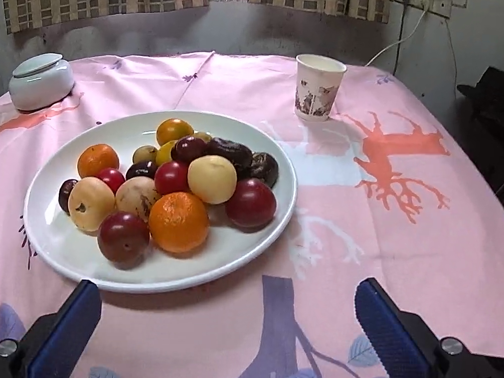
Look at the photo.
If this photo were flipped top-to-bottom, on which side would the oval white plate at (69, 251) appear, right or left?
Left
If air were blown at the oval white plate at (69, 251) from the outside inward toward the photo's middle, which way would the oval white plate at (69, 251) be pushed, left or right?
Right
